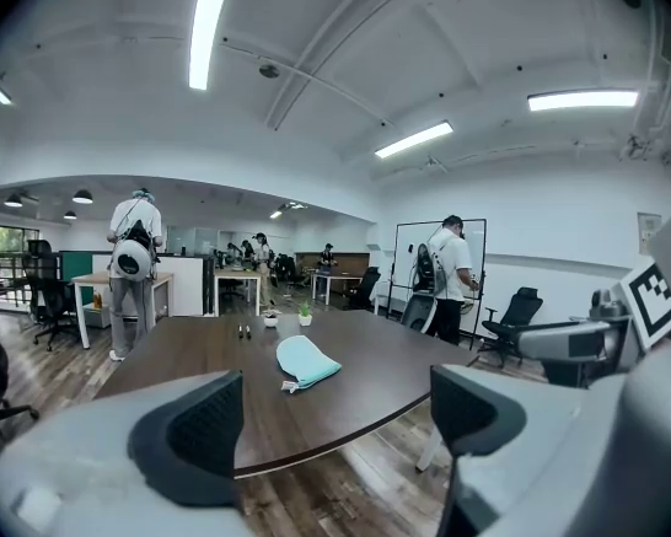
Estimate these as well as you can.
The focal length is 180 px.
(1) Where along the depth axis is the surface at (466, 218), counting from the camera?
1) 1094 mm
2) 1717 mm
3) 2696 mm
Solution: 3
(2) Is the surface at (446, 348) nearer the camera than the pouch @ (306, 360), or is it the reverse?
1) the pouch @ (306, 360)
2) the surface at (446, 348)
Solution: 1
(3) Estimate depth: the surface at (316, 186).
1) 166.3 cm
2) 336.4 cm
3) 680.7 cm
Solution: 2
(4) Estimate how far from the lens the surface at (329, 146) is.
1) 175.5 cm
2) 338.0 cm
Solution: 2
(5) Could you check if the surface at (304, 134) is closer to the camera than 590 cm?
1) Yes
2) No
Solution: 1
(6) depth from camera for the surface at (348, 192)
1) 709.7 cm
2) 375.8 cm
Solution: 2
